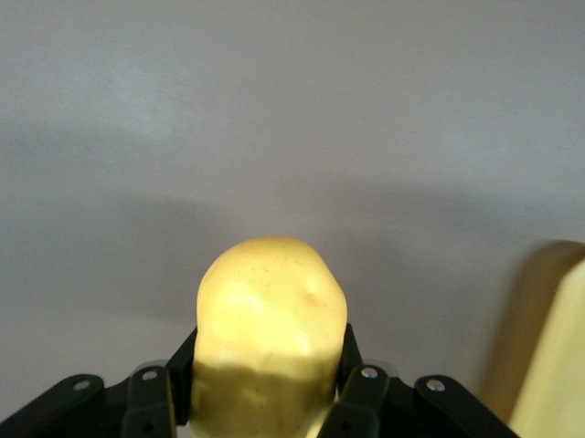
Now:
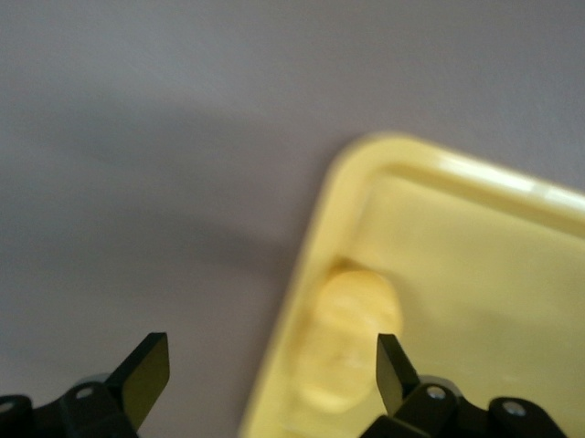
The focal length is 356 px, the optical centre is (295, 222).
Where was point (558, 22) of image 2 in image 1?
out of view
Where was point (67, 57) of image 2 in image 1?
[257, 196]
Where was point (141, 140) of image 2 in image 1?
[338, 267]
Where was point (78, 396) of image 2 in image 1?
on the gripper
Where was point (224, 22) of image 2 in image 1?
[424, 155]
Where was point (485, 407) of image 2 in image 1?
on the gripper
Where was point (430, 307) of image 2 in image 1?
out of view
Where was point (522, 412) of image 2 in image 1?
on the gripper
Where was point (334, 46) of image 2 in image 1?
[529, 170]
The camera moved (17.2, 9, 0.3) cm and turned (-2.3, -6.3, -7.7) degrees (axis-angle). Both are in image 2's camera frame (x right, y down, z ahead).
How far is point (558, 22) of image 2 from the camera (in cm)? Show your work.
Same point in image 1: out of view, so can't triangulate
Depth ≈ 20.1 cm
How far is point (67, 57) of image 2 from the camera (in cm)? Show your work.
Same point in image 1: (257, 196)
Lens distortion: small
With the camera's turn undone = (257, 196) rotated by (2.3, 6.3, 7.7) degrees = (301, 180)
Parallax in x = 301 − 67 = 234 px
Pixels from centre = 301 − 295 = 6 px
Depth = (focal length × move right − pixels from centre × move ahead) ÷ parallax = (356 × 17.2 − 6 × 0.3) ÷ 234 = (6123.2 − 1.8) ÷ 234 = 6121.4 ÷ 234 = 26.2 cm
